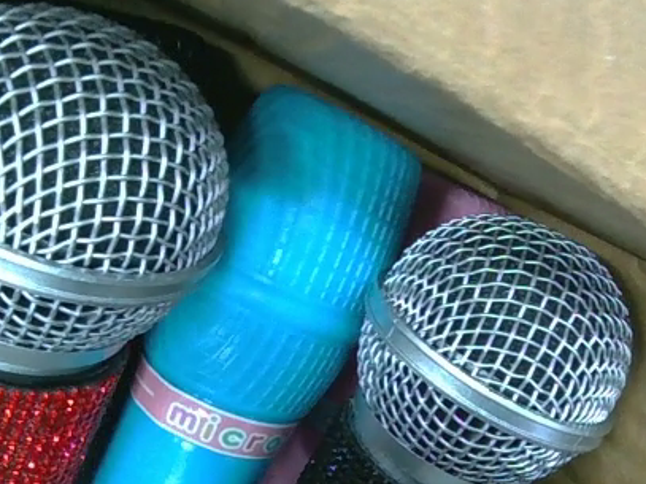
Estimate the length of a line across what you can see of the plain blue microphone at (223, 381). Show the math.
True span ≈ 3.1 cm
Endpoints: (146, 346), (300, 416)
Span in pixels = sqrt((300 - 146)^2 + (416 - 346)^2) = 169 px
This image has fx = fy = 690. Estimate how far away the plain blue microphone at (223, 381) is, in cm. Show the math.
Depth = focal length * true span / span in pixels = 690 * 3.1 / 169 = 12.7 cm
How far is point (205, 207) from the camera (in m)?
0.101
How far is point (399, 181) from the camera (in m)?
0.120
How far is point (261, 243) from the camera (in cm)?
11.5
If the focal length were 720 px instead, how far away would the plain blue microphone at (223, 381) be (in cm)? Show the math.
Depth = focal length * true span / span in pixels = 720 * 3.1 / 169 = 13.2 cm
